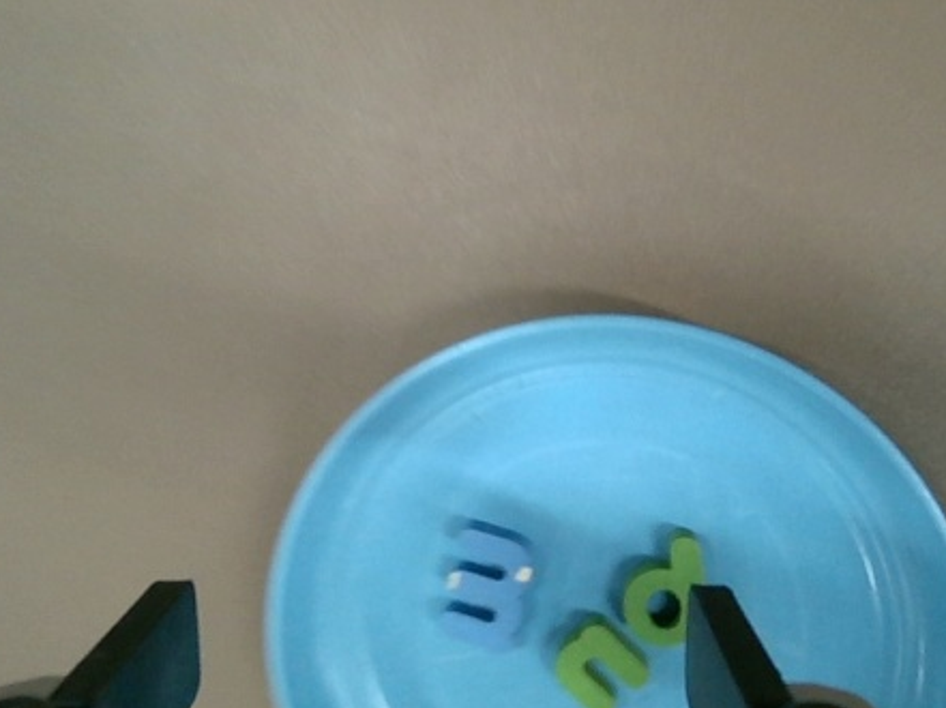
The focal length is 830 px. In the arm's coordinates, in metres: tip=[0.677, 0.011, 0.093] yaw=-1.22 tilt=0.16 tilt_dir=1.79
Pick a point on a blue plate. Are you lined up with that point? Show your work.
Blue plate: pixel (846, 488)
Going straight down, the gripper lands at: (505, 502)
Error right in the image ≈ 0.096 m
Error up in the image ≈ 0.009 m
Image right, in the arm's axes = (cos(yaw), sin(yaw)) = (cos(-1.22), sin(-1.22)) = (0.344, -0.939)
Image up, in the arm's axes = (-sin(yaw), cos(yaw)) = (0.939, 0.344)
Move = error right × image right + error up × image up = 0.096 × (0.344, -0.939) + 0.009 × (0.939, 0.344) = (0.041, -0.087) m
Goal = tip + move = (0.677, 0.011) + (0.041, -0.087) = (0.718, -0.076) m
Length of the move = √(0.041² + (-0.087)²) = 0.096 m
Lined up (within 0.02 m)? 0.096 ≥ 0.02, so no
